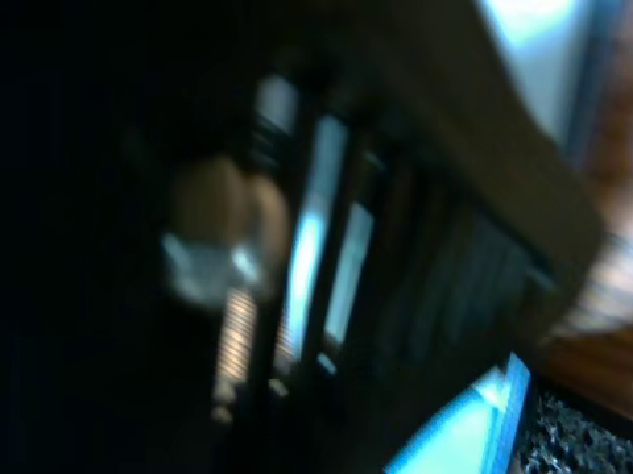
The spot at (587, 32) appears at a camera distance of 7.9 centimetres.
The camera is separated from the spot at (624, 378) by 8.6 centimetres.
The camera is separated from the spot at (613, 156) by 8.0 centimetres.
Measured in 3D, the distance from the spot at (613, 156) to the spot at (541, 412) is 5.4 centimetres.
A string stretched from the spot at (587, 32) to the spot at (632, 240) would measure 4.0 centimetres.
